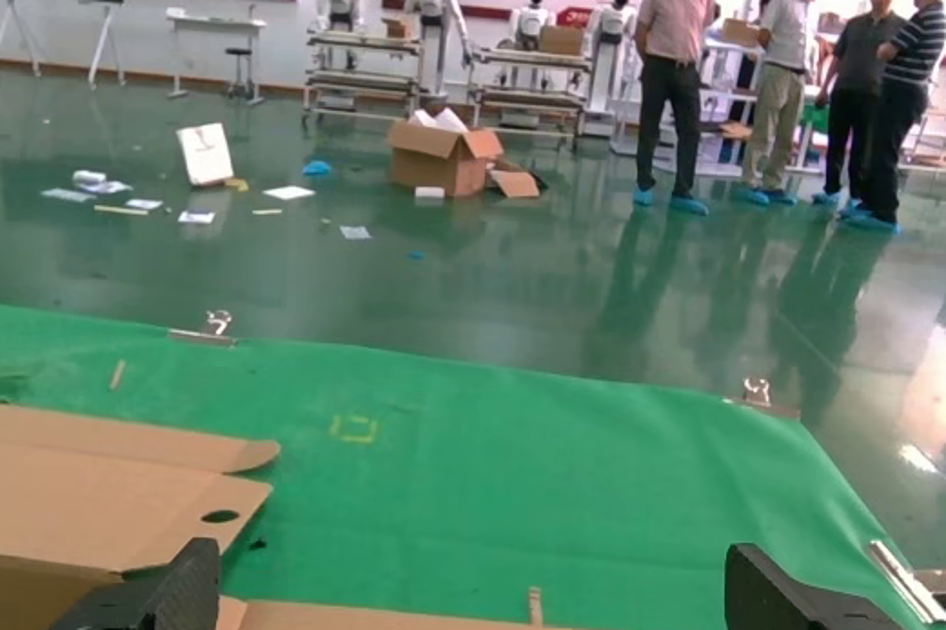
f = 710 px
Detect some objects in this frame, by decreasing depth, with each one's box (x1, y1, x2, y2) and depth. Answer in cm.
1. black stool: [225, 47, 260, 105]; 633.3 cm
2. white desk: [165, 7, 267, 98]; 616.6 cm
3. flattened brown cardboard box: [488, 156, 541, 198]; 457.6 cm
4. open cardboard box: [389, 120, 503, 196]; 429.5 cm

